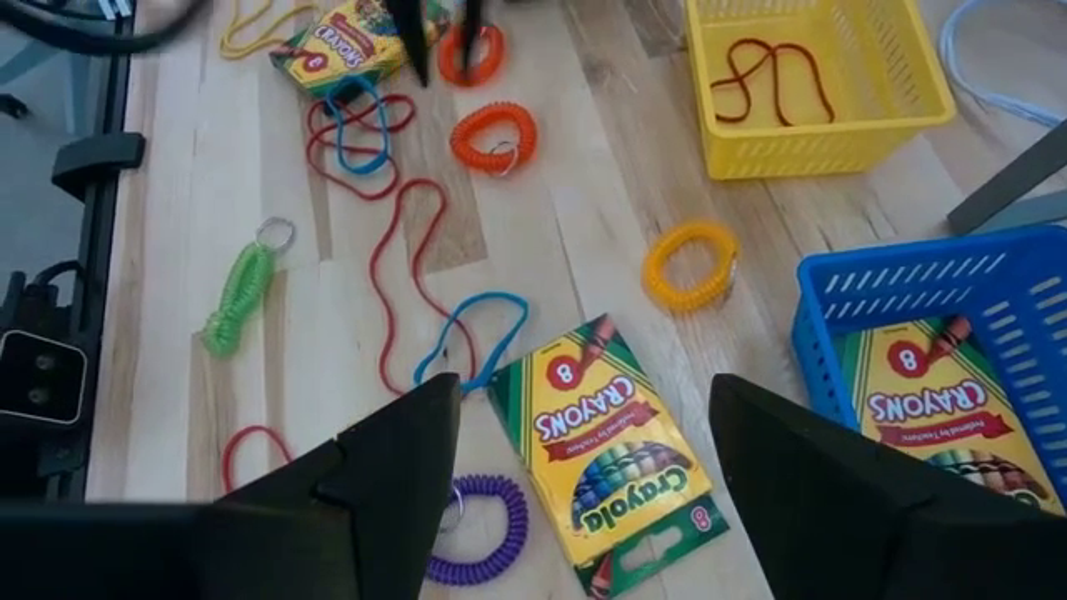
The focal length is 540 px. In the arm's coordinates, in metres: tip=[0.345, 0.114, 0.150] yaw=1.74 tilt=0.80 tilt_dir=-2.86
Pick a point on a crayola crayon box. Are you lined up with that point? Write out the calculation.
Crayola crayon box: at (609, 450)
Where the gripper would land if lowered vertically: (594, 482)
Gap right in the image ~ 0.006 m
Gap up in the image ~ 0.014 m
Image right, in the arm's axes = (cos(yaw), sin(yaw)) = (cos(1.74), sin(1.74)) = (-0.168, 0.986)
Image up, in the arm's axes = (-sin(yaw), cos(yaw)) = (-0.986, -0.168)
Move = gap right * image right + gap up * image up = 0.006 * (-0.168, 0.986) + 0.014 * (-0.986, -0.168) = (-0.015, 0.004) m
Target = tip + move = (0.345, 0.114) + (-0.015, 0.004) = (0.330, 0.118) m
Length of the move = sqrt((-0.015)**2 + 0.004**2) = 0.016 m
Lined up (within 0.02 m)? 0.016 < 0.02, so yes
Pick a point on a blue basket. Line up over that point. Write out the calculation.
Blue basket: at (882, 309)
Where the gripper would land if lowered vertically: (594, 482)
Gap right in the image ~ 0.140 m
Gap up in the image ~ 0.077 m
Image right, in the arm's axes = (cos(yaw), sin(yaw)) = (cos(1.74), sin(1.74)) = (-0.168, 0.986)
Image up, in the arm's axes = (-sin(yaw), cos(yaw)) = (-0.986, -0.168)
Move = gap right * image right + gap up * image up = 0.140 * (-0.168, 0.986) + 0.077 * (-0.986, -0.168) = (-0.099, 0.125) m
Target = tip + move = (0.345, 0.114) + (-0.099, 0.125) = (0.246, 0.239) m
Length of the move = sqrt((-0.099)**2 + 0.125**2) = 0.159 m
Lined up before the move (within 0.02 m)? 0.159 >= 0.02, so no
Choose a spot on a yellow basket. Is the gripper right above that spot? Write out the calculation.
Yellow basket: at (732, 84)
Where the gripper would land if lowered vertically: (594, 482)
Gap right in the image ~ 0.098 m
Gap up in the image ~ 0.239 m
Image right, in the arm's axes = (cos(yaw), sin(yaw)) = (cos(1.74), sin(1.74)) = (-0.168, 0.986)
Image up, in the arm's axes = (-sin(yaw), cos(yaw)) = (-0.986, -0.168)
Move = gap right * image right + gap up * image up = 0.098 * (-0.168, 0.986) + 0.239 * (-0.986, -0.168) = (-0.252, 0.056) m
Target = tip + move = (0.345, 0.114) + (-0.252, 0.056) = (0.093, 0.170) m
Length of the move = sqrt((-0.252)**2 + 0.056**2) = 0.258 m
Lined up (within 0.02 m)? 0.258 >= 0.02, so no
